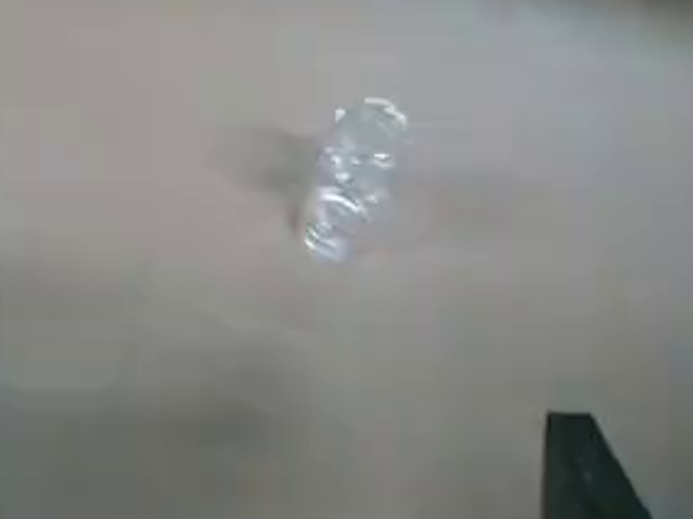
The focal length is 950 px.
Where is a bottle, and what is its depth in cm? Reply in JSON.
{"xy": [361, 148], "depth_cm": 37.7}
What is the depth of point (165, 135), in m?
0.365
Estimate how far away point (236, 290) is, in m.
0.339
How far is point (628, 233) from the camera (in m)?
0.377
